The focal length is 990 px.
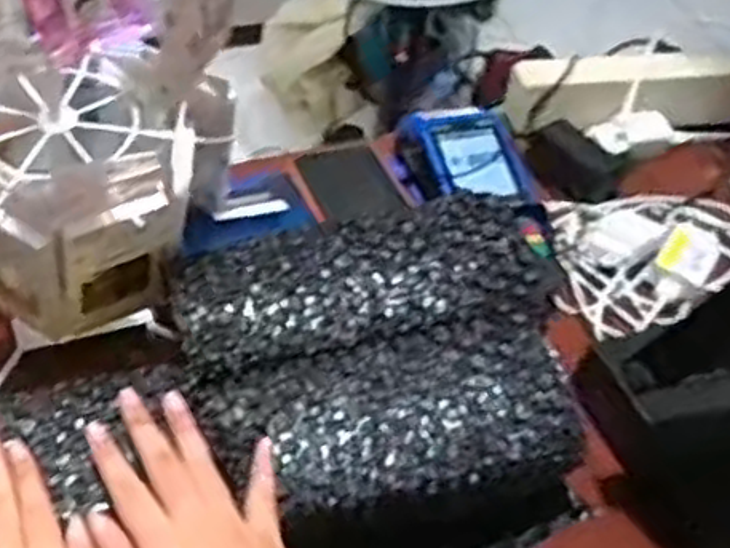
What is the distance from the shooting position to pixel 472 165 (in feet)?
2.82

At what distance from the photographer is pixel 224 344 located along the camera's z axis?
1.929 ft

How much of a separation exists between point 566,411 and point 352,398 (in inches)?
4.35

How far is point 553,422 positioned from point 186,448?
19.9 centimetres

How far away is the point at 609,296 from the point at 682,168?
16.4 cm

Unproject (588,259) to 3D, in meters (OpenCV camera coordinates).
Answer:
(0.158, -0.012, 0.837)

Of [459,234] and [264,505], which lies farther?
[459,234]

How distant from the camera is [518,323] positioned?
0.61 metres

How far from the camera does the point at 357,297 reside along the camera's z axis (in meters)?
0.61

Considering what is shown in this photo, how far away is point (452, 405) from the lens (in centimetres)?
58.8

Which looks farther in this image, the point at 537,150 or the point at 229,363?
the point at 537,150

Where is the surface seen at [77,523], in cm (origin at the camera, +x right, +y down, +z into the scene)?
(-14.4, 12.8, 48.8)

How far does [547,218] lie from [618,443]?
19.8cm

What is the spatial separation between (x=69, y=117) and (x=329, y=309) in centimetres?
20.2

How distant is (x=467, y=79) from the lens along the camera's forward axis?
6.597ft

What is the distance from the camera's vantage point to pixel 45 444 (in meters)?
0.52

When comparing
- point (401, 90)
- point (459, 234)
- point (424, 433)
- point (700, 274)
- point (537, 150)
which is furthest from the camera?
point (401, 90)

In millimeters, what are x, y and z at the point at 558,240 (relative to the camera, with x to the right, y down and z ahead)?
(140, -27, 858)

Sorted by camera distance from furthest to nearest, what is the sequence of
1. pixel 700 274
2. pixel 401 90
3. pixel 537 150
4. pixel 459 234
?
pixel 401 90, pixel 537 150, pixel 700 274, pixel 459 234

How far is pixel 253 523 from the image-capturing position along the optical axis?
508mm

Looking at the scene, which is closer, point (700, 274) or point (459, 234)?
point (459, 234)

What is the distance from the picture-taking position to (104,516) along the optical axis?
49.1 cm

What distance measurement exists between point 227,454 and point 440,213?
20.8 cm
